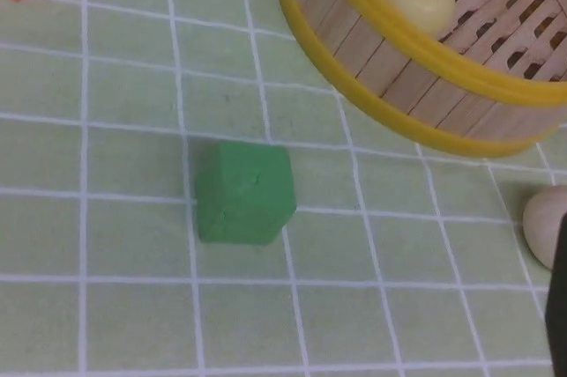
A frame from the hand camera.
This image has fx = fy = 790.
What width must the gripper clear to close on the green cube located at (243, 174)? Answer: 1.9 inches
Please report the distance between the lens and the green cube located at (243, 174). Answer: 14.1 inches
